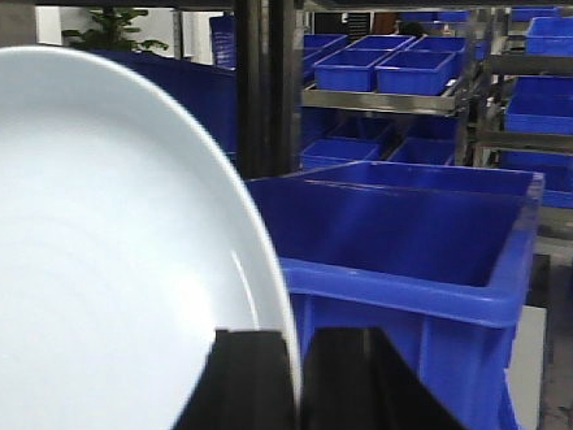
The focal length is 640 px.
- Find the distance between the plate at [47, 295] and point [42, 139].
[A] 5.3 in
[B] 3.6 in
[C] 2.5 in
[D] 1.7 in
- D
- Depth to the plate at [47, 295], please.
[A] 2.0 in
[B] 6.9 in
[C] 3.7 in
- B
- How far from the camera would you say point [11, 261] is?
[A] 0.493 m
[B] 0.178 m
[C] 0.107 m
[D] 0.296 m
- B
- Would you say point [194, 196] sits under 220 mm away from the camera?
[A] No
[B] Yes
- B
